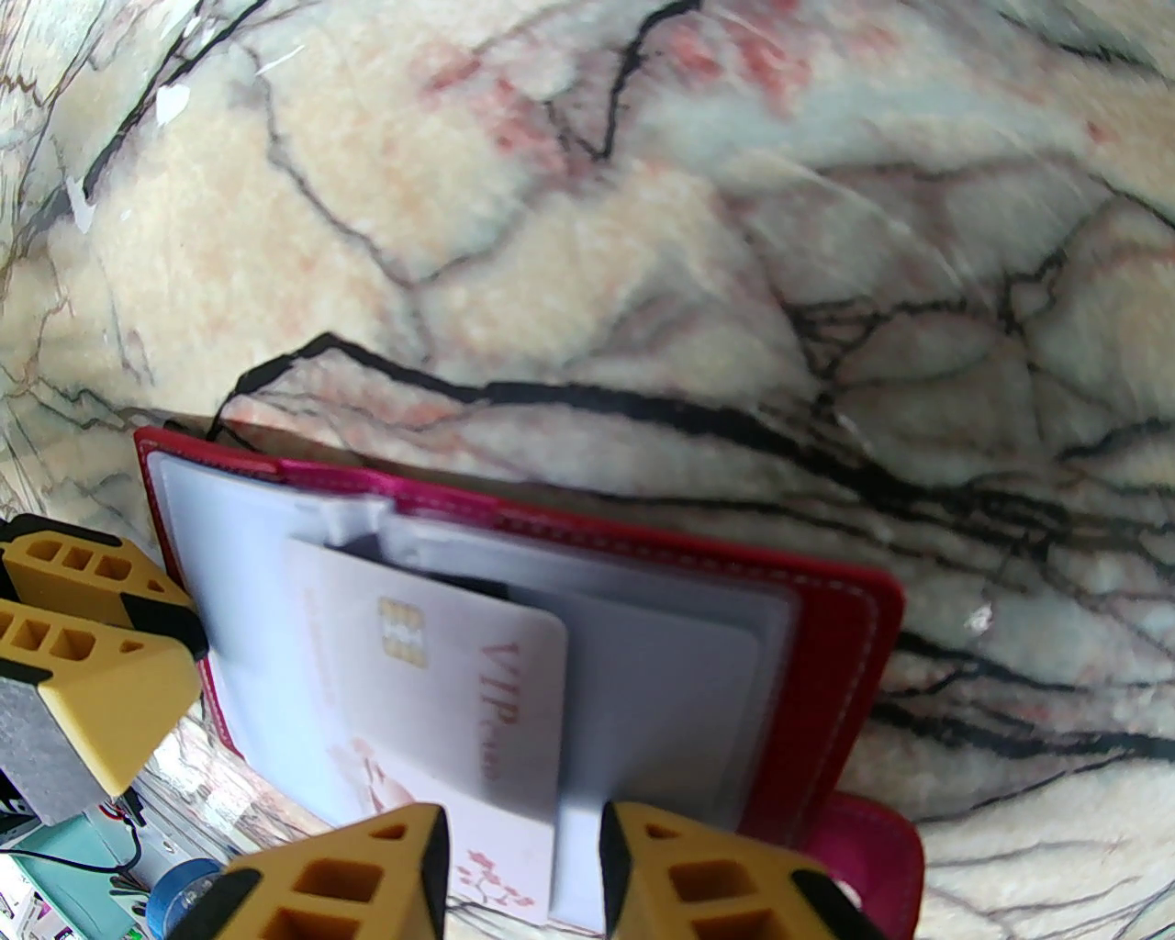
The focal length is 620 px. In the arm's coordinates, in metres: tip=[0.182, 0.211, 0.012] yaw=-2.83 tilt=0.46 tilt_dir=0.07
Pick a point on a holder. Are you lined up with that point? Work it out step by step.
Holder: at (826, 662)
Spot straight below the gripper: (556, 762)
Offset right in the image ≈ 0.037 m
Offset up in the image ≈ 0.029 m
Image right, in the arm's axes = (cos(yaw), sin(yaw)) = (cos(-2.83), sin(-2.83)) = (-0.952, -0.307)
Image up, in the arm's axes = (-sin(yaw), cos(yaw)) = (0.307, -0.952)
Move = offset right × image right + offset up × image up = 0.037 × (-0.952, -0.307) + 0.029 × (0.307, -0.952) = (-0.026, -0.039) m
New position = tip + move = (0.182, 0.211) + (-0.026, -0.039) = (0.156, 0.172) m
Length of the move = √((-0.026)² + (-0.039)²) = 0.047 m
Lined up (within 0.02 m)? 0.047 ≥ 0.02, so no
